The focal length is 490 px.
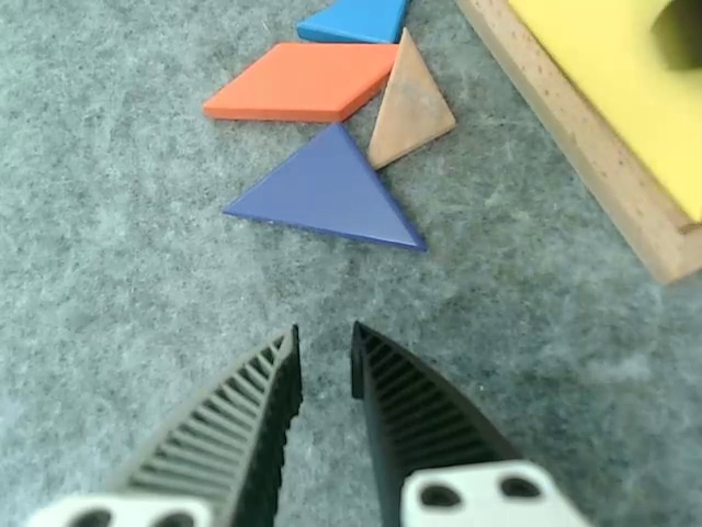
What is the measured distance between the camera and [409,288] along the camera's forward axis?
15.4 centimetres

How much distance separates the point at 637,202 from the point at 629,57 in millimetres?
46

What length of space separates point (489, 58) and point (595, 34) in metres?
0.032

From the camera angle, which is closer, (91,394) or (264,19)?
(91,394)

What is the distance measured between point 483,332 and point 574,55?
91mm

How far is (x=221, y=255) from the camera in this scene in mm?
167

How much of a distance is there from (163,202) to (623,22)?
162mm

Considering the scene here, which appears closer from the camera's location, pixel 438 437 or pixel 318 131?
pixel 438 437

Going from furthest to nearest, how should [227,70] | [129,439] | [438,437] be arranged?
[227,70], [129,439], [438,437]

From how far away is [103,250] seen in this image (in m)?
0.175

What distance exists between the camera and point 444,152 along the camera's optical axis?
163 mm

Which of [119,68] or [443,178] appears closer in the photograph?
[443,178]

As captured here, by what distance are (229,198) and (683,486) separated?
0.159m

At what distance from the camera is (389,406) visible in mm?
101

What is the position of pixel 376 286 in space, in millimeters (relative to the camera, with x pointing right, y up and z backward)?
(9, -6, -156)

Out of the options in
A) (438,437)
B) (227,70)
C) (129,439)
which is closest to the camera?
(438,437)

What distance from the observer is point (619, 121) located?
0.490 feet

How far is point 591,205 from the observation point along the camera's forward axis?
15.2 centimetres

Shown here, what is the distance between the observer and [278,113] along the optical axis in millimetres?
171

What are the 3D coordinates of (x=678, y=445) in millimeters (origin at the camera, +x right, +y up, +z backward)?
(89, -48, -133)

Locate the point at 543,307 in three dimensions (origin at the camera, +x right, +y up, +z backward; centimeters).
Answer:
(5.7, -1.2, -14.7)

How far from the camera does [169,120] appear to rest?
0.184 meters

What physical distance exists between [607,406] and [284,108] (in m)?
0.135
